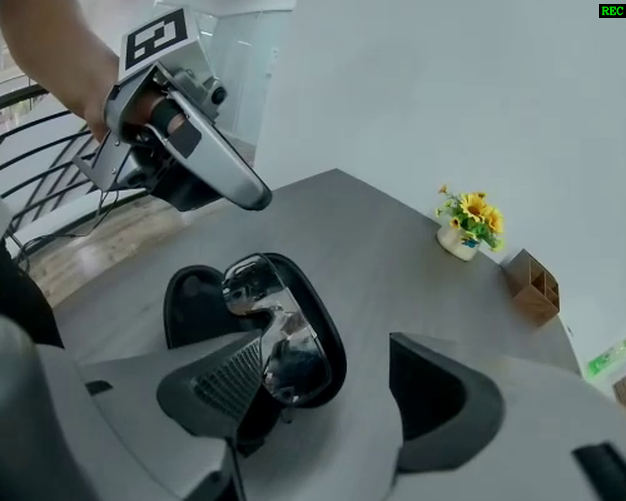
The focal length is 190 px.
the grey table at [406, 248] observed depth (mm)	411
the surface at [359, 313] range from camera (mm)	251
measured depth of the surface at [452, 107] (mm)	401
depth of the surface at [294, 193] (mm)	437
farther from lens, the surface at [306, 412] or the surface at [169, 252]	surface at [169, 252]
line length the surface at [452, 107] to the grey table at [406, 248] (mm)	479
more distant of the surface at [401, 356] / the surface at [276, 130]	surface at [276, 130]
